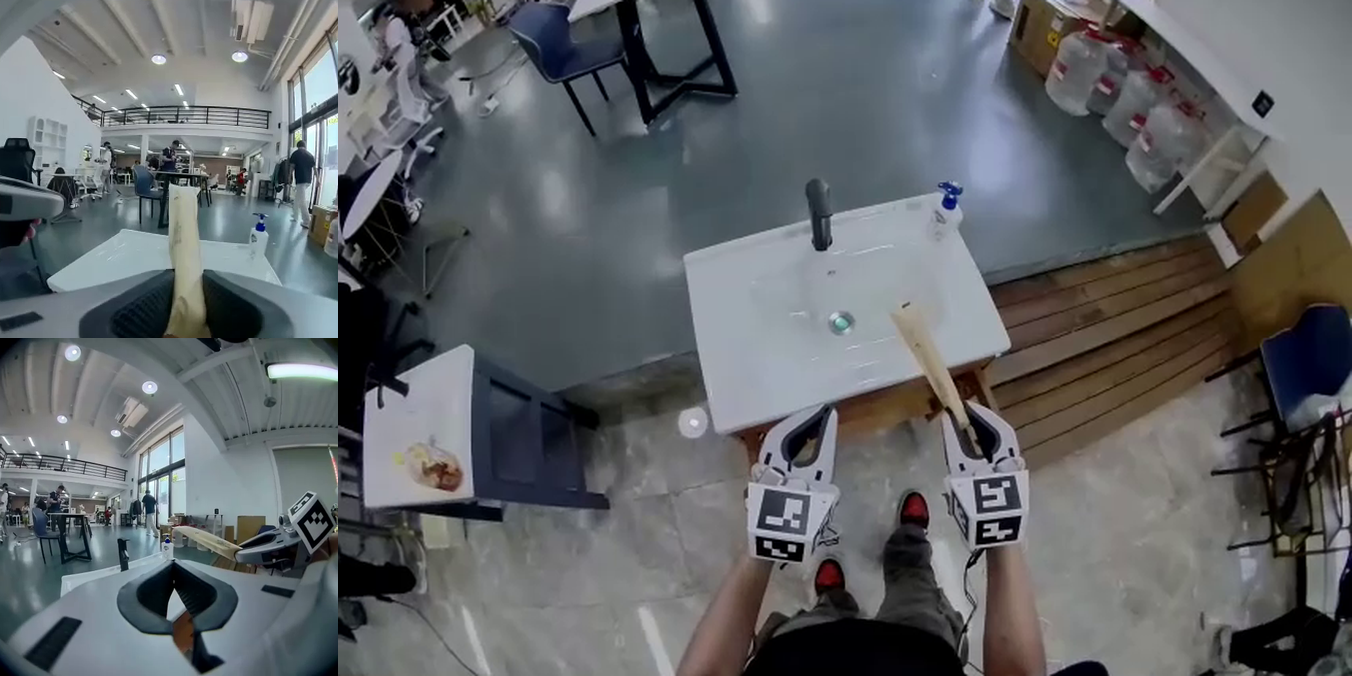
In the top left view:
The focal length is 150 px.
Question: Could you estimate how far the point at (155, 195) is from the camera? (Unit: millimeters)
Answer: 2072 millimeters or so.

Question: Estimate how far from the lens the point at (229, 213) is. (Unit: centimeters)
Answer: About 293.0 centimeters from the camera.

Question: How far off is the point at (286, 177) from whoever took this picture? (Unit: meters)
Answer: It's 3.566 meters away.

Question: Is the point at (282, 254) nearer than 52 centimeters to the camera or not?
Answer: nope

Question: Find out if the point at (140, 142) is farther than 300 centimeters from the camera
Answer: yep

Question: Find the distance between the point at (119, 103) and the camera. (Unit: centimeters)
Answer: I'd estimate 760.1 centimeters.

